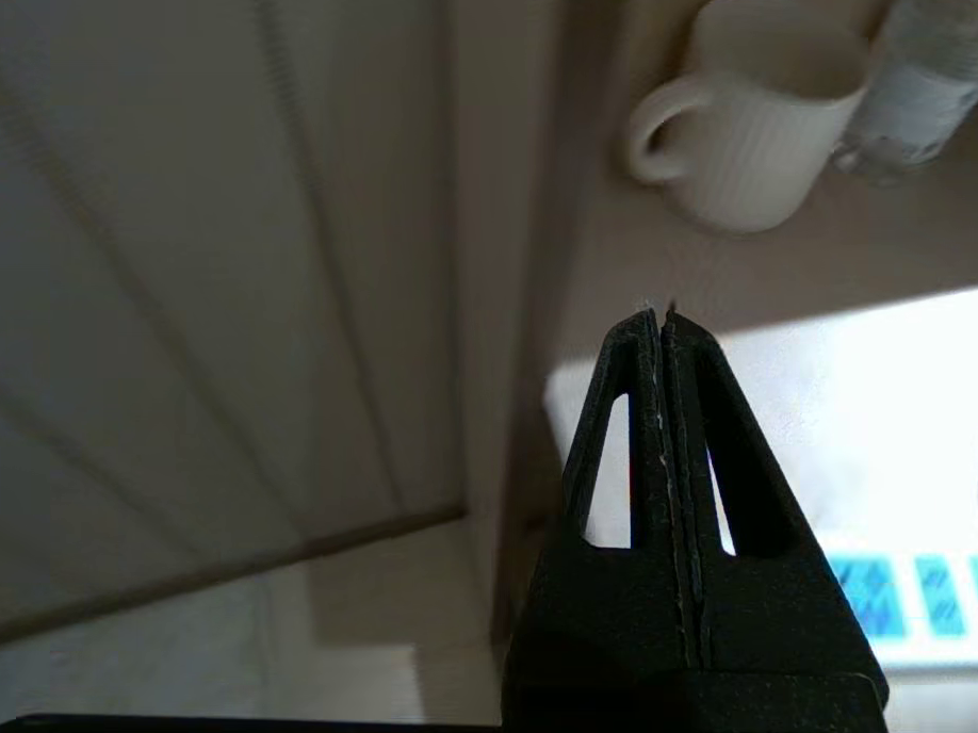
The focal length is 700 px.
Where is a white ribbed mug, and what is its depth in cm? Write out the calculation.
Position in the image: (745, 148)
Opposite edges: (684, 208), (814, 9)
Apparent size = √((814 − 684)² + (208 − 9)²) = 238 px
True size ≈ 12.7 cm
Depth = focal length × true size ÷ apparent size = 700 × 12.7 ÷ 238 = 37.4 cm
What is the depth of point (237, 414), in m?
0.511
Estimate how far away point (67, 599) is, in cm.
72.7
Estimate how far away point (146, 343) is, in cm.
39.9
